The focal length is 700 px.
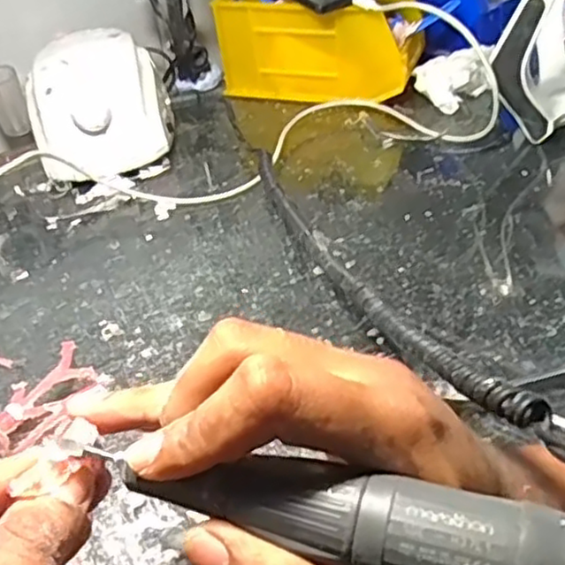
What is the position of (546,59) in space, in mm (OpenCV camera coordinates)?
(226, -190, 586)

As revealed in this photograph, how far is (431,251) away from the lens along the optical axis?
446 mm

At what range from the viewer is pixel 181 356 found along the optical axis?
395 millimetres

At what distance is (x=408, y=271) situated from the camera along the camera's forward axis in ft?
1.427

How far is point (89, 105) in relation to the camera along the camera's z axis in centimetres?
52.9

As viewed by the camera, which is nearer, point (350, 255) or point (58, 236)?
point (350, 255)

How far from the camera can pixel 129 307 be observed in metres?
0.435

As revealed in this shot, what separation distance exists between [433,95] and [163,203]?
25.4cm

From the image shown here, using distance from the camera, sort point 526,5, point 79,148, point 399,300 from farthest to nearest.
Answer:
point 79,148
point 526,5
point 399,300

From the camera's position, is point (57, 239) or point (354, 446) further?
point (57, 239)

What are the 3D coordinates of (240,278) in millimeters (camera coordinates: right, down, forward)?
(-27, -3, 447)

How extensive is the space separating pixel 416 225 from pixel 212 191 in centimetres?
15.8

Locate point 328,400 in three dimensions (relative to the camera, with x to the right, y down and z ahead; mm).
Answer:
(12, 30, 179)

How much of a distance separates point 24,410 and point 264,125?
13.37 inches

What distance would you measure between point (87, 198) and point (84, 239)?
52 mm

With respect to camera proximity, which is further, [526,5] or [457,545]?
[526,5]

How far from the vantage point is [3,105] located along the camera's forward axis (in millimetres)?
573

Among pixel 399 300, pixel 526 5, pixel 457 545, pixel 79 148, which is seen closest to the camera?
pixel 457 545

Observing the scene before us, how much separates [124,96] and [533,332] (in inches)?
13.70

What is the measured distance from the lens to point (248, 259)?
45.9cm

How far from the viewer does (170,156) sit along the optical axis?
1.886 ft

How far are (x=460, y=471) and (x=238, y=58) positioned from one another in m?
0.507

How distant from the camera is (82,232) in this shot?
503 millimetres
